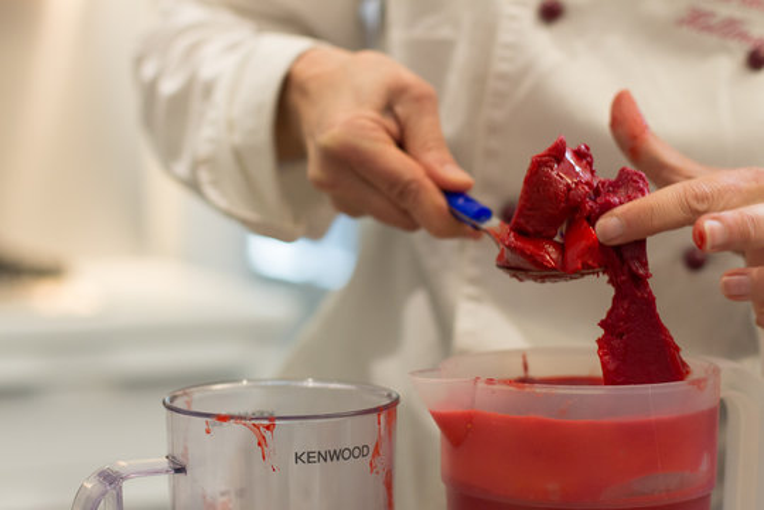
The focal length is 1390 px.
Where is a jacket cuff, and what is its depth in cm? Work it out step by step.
Location: (256, 148)
Edges: (258, 36), (269, 235)
Span in pixels = √((269 - 258)² + (235 - 36)²) = 199 px
Real span ≈ 11.6 cm
Depth = focal length × real span / span in pixels = 1390 × 11.6 / 199 = 81.0 cm
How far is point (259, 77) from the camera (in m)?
0.785
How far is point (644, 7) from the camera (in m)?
0.736
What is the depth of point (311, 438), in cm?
53.4
